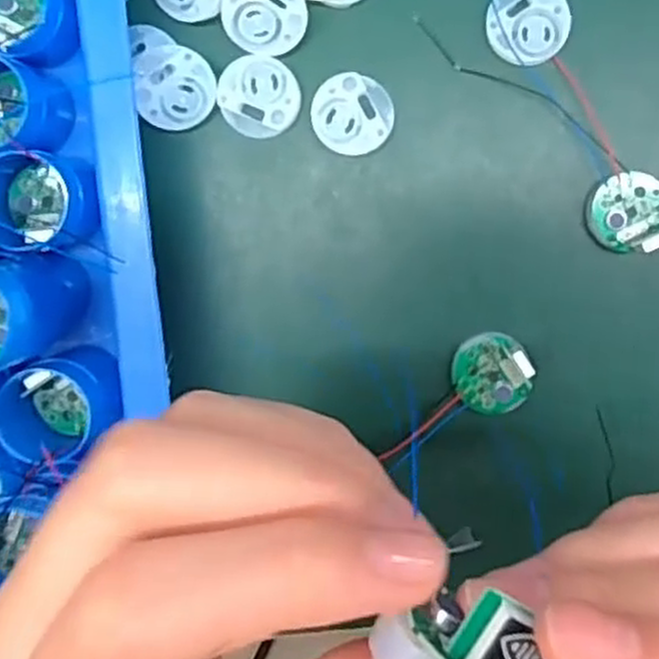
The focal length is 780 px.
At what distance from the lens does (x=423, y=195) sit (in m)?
0.25

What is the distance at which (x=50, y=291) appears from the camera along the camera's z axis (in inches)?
9.88

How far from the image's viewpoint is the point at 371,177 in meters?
0.25

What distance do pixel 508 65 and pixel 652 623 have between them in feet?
0.60

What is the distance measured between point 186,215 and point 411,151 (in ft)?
0.25

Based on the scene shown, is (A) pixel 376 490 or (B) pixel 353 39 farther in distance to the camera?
(B) pixel 353 39

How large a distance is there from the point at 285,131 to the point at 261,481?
155 millimetres

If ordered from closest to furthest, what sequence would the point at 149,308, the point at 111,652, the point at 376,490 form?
1. the point at 111,652
2. the point at 376,490
3. the point at 149,308

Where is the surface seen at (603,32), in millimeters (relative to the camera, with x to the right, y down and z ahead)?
(89, -97, 236)

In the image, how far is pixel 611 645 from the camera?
0.10 meters

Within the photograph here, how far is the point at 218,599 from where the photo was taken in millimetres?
107

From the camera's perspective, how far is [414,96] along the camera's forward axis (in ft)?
0.81

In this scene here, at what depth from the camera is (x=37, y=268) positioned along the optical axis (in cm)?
24.7

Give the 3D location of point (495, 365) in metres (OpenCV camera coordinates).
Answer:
(0.054, 0.010, 0.249)

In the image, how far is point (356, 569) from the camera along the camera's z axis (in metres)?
0.11

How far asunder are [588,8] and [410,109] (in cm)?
6.6

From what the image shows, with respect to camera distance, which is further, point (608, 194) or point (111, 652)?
point (608, 194)

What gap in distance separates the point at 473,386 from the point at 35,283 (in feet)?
0.45

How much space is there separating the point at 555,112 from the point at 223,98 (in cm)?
10.7

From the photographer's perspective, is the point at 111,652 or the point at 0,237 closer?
the point at 111,652

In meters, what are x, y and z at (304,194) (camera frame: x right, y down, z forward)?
(-0.007, -0.046, 0.256)

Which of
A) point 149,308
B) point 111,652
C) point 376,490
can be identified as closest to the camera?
point 111,652

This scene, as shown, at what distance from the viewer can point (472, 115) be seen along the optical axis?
0.24 m
